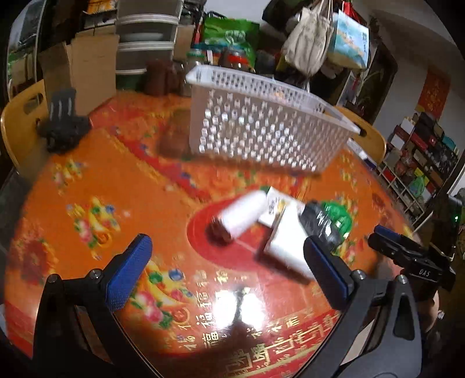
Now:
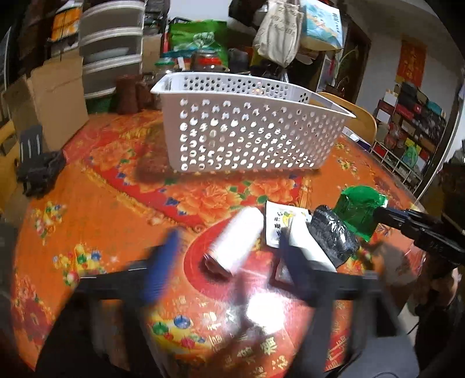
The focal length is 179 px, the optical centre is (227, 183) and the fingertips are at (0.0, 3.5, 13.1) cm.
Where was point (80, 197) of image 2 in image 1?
[101, 159]
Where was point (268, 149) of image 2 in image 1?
[276, 145]
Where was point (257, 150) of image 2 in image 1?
[266, 145]
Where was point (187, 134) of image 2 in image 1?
[208, 121]
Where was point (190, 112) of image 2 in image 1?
[214, 103]
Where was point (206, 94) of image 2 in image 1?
[230, 89]
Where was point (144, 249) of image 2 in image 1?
[155, 209]
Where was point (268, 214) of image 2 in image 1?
[267, 199]
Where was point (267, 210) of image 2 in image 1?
[268, 195]
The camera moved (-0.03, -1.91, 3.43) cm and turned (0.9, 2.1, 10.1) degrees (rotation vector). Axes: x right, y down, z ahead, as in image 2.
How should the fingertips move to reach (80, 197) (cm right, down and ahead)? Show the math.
Same point in image 1: (101, 159)
Lens distortion: too large to triangulate
Estimated depth ≈ 19.2 cm
Right of the camera ≈ -21.2 cm
Down from the camera ≈ 2.1 cm
From the fingertips = (right, down, depth) − fingertips = (-21.2, 2.1, 19.2) − (0.0, 3.5, 13.1) = (-21.2, -1.4, 6.1) cm
Between the fingers? no
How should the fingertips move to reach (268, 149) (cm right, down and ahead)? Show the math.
Same point in image 1: (276, 145)
Lens distortion: small
With the camera's turn undone = (276, 145) rotated by (-0.9, -2.1, -10.1) degrees = (262, 141)
Shift in y = 141 − 149 = -8 px, too small to triangulate
Estimated depth ≈ 23.6 cm
Right of the camera ≈ 5.5 cm
Down from the camera ≈ -4.7 cm
From the fingertips = (right, down, depth) − fingertips = (5.5, -4.7, 23.6) − (0.0, 3.5, 13.1) = (5.5, -8.2, 10.5) cm
Between the fingers? no
